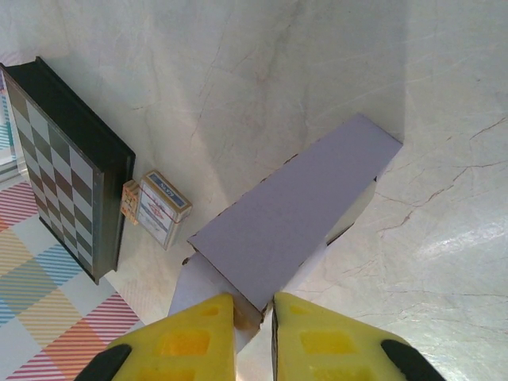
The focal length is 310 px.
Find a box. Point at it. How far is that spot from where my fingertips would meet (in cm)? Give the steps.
Where the fingertips would meet: at (255, 309), depth ≈ 9.3 cm
Box: at (163, 208), depth ≈ 30.2 cm
Forward = object depth - fingertip depth = 30.2 - 9.3 = 20.9 cm
Right of the fingertips ≈ -8.6 cm
Down from the fingertips ≈ -1.9 cm
Straight-line distance = √(forward² + right² + down²) = √(20.9² + (-8.6)² + (-1.9)²) = 22.7 cm
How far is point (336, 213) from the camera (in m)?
0.12
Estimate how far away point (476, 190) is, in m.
0.15
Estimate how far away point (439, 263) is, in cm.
18.1
